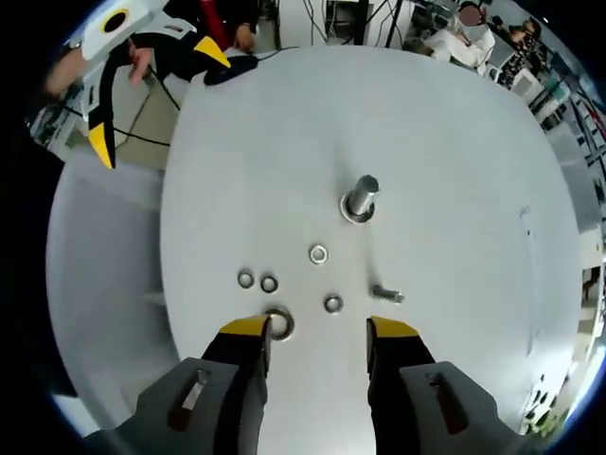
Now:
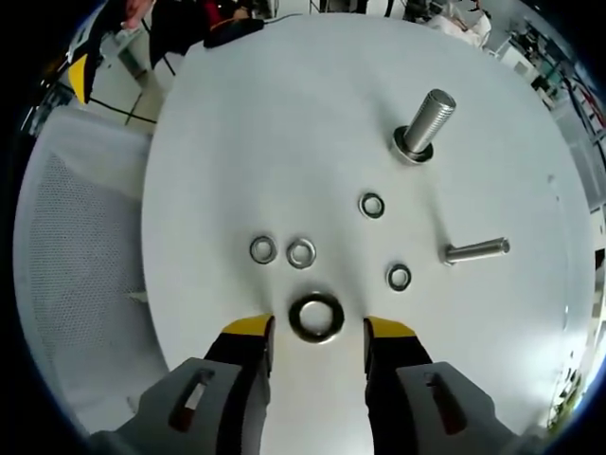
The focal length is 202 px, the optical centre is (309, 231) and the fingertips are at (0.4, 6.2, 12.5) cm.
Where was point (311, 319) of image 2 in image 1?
[274, 325]
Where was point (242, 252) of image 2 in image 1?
[232, 280]
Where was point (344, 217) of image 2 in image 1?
[297, 261]
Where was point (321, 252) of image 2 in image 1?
[282, 283]
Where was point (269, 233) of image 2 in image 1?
[249, 269]
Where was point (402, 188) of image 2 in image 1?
[345, 241]
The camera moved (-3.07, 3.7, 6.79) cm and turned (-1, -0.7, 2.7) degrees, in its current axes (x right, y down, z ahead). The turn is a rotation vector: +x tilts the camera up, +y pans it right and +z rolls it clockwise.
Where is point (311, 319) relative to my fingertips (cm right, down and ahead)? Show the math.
In image 1: (274, 325)
Lens distortion: too large to triangulate
Depth by eye ≈ 12.2 cm
Right of the camera ≈ 0.1 cm
Down from the camera ≈ 5.7 cm
Offset = (right, down, depth) - fingertips = (0.1, 5.7, 12.2) - (0.4, 6.2, 12.5) = (-0.3, -0.5, -0.3) cm
Between the fingers? yes
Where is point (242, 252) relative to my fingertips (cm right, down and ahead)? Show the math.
In image 1: (232, 280)
Lens distortion: too large to triangulate
Depth by eye ≈ 13.2 cm
Right of the camera ≈ -4.6 cm
Down from the camera ≈ 1.4 cm
Offset = (right, down, depth) - fingertips = (-4.6, 1.4, 13.2) - (0.4, 6.2, 12.5) = (-5.0, -4.8, 0.7) cm
Between the fingers? no
